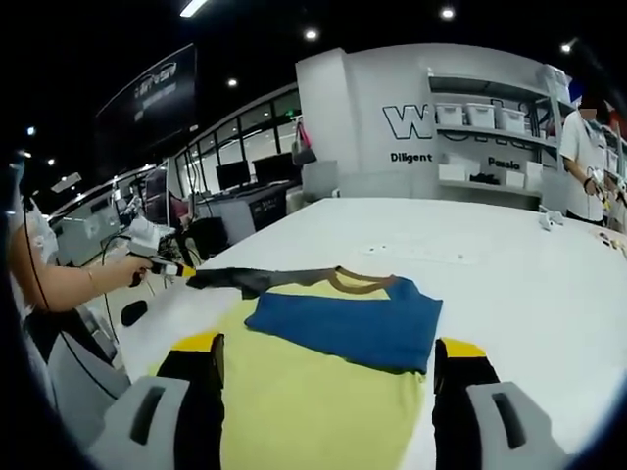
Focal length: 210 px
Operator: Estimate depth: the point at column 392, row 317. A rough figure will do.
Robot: About 290 mm
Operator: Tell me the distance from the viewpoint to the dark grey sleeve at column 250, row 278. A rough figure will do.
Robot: About 447 mm
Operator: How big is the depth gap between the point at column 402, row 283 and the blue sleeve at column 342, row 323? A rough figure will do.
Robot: About 59 mm
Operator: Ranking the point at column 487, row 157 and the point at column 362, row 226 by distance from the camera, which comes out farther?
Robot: The point at column 487, row 157
